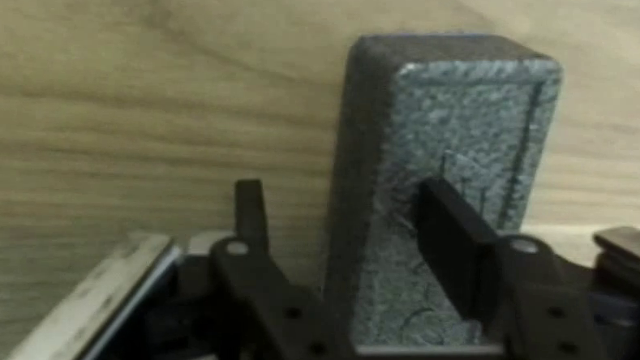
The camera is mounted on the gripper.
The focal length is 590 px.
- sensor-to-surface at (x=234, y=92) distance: 0.165 meters.
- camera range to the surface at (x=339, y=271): 0.191 meters.
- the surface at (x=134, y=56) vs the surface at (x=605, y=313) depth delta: 0.027 meters.
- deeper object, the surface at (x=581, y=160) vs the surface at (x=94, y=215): The surface at (x=581, y=160).
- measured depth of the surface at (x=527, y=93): 0.167 meters.
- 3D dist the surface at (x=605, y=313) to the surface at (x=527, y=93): 0.066 meters.
